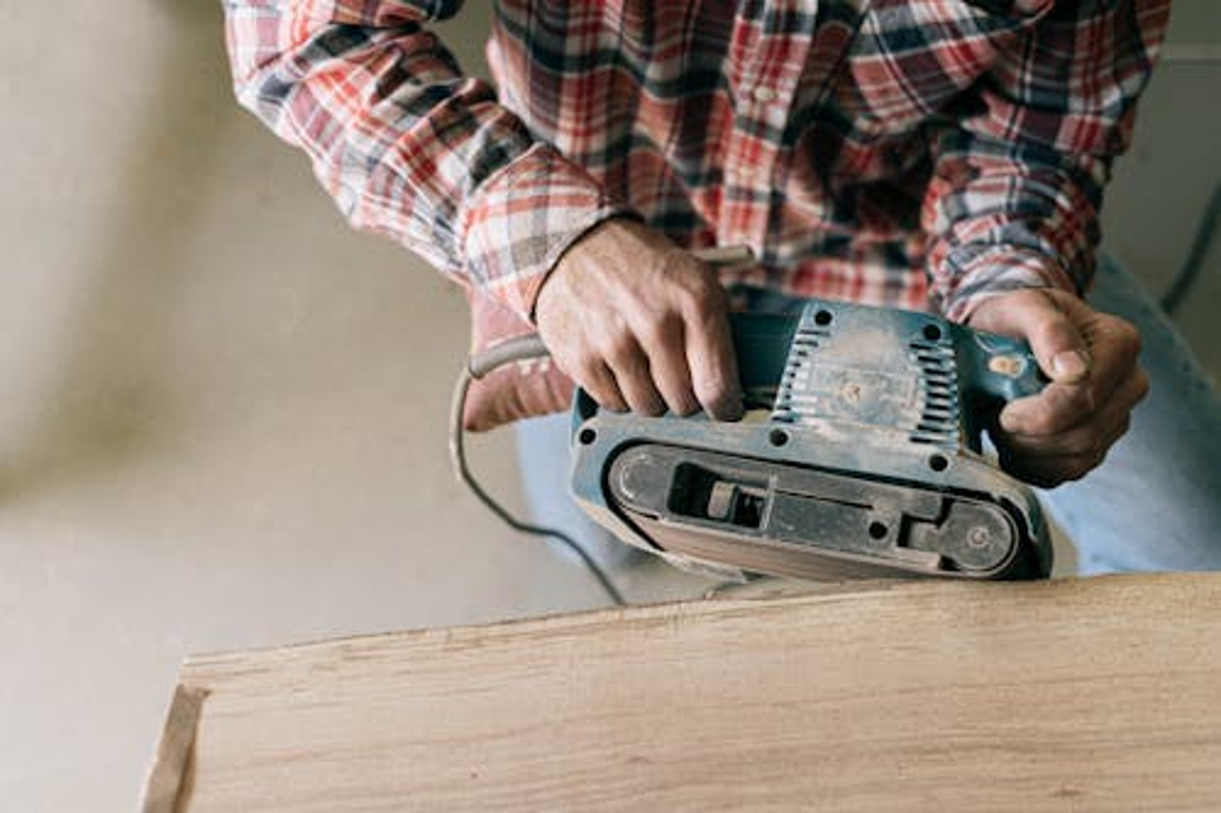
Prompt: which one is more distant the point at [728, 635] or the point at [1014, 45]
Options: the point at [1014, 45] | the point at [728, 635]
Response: the point at [1014, 45]

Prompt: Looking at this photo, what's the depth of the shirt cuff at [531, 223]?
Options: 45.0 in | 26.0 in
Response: 45.0 in

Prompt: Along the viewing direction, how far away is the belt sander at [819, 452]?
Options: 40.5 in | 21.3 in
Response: 40.5 in

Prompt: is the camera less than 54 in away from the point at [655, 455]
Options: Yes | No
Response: Yes

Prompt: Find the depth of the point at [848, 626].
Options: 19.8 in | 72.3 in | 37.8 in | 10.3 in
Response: 37.8 in

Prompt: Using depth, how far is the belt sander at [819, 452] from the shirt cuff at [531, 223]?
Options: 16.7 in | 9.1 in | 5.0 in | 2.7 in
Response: 9.1 in

